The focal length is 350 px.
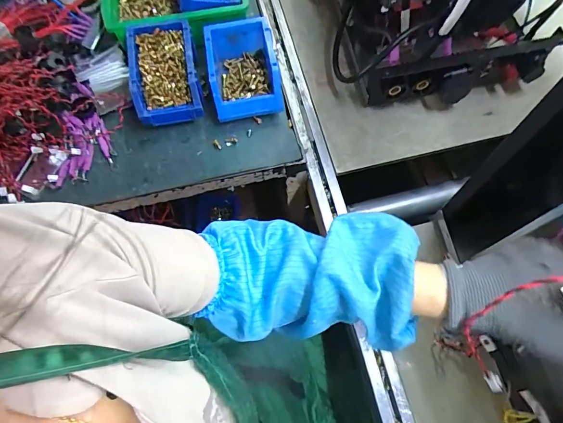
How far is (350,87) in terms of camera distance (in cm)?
64.0

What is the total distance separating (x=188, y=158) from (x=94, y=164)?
0.499ft

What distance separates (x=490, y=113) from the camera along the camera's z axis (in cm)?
59.8

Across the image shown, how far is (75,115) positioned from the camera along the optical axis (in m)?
0.584

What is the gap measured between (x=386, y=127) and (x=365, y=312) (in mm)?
402

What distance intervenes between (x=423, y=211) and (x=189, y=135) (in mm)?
406

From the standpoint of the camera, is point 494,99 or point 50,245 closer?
point 50,245

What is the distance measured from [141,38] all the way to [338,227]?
18.83 inches

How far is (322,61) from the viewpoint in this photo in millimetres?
663

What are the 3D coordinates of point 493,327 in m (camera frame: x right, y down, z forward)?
(0.164, 0.090, 0.273)

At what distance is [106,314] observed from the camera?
22.2cm

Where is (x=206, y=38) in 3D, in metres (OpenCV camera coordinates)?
(-0.120, -0.278, 0.569)

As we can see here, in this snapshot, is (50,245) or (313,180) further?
(313,180)

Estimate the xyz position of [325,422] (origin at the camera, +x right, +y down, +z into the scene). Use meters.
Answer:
(0.072, 0.344, 0.577)

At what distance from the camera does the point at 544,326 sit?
10.23 inches

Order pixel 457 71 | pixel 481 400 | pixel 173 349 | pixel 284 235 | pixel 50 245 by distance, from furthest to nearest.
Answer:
pixel 457 71 → pixel 481 400 → pixel 284 235 → pixel 173 349 → pixel 50 245

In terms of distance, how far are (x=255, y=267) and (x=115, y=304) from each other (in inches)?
5.01

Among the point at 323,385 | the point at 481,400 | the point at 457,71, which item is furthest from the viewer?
the point at 323,385

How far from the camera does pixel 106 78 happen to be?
2.063 feet

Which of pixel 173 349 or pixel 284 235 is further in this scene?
pixel 284 235

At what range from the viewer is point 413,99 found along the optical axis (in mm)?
613

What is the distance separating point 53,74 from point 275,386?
2.036 feet

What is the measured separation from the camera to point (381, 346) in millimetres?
329
